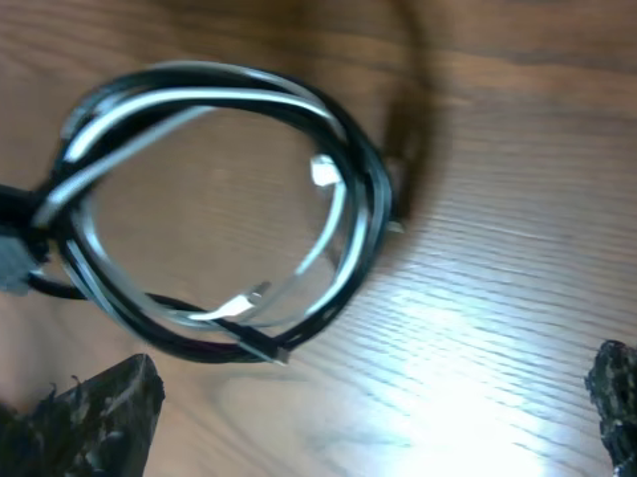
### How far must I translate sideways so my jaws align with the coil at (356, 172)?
left by 4 mm

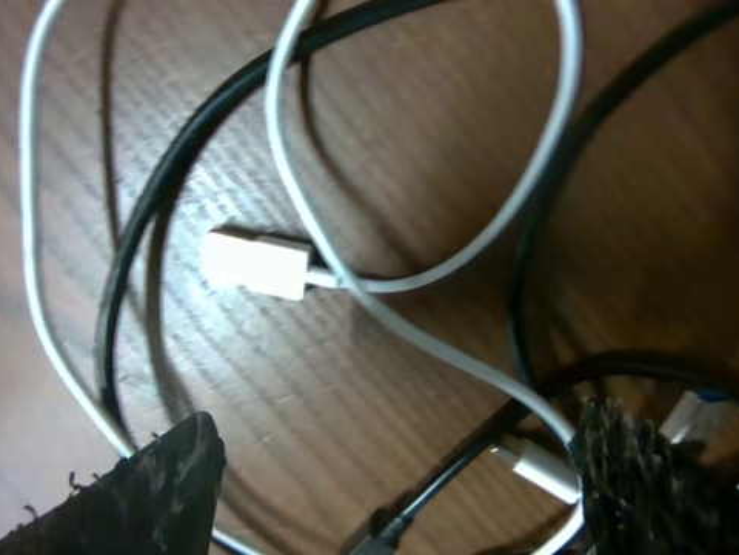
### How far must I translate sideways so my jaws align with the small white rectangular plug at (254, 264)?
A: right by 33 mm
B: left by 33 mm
B: left by 33 mm

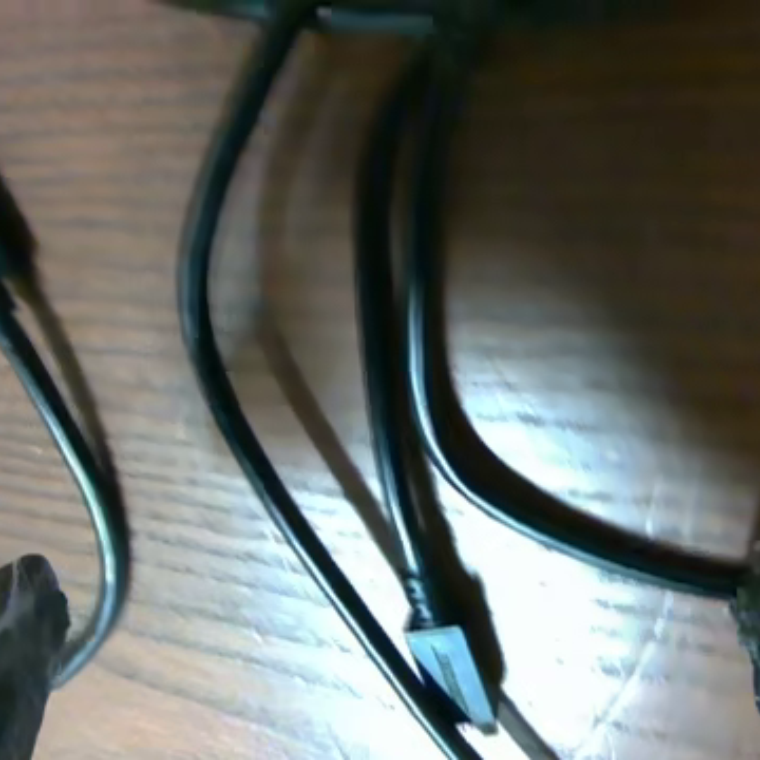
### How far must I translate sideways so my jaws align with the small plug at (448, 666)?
right by 9 mm

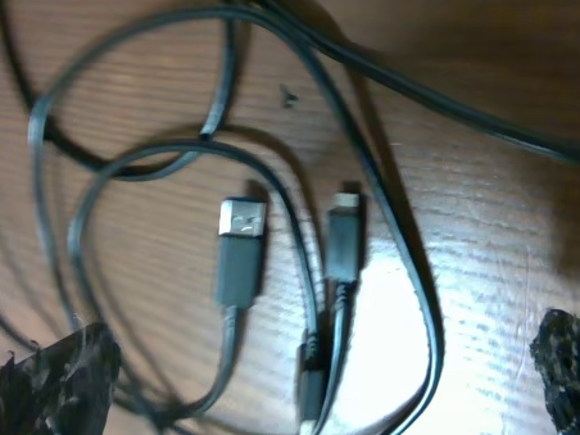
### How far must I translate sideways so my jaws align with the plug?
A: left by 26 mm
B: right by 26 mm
A: left by 26 mm

